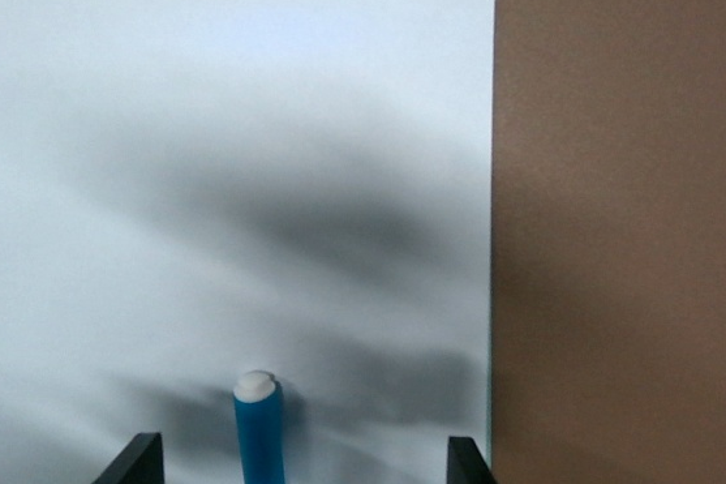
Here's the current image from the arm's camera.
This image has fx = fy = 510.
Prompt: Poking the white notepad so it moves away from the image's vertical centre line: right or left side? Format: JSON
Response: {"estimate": "right"}

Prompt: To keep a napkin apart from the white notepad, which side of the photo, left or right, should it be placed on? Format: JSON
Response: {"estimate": "right"}

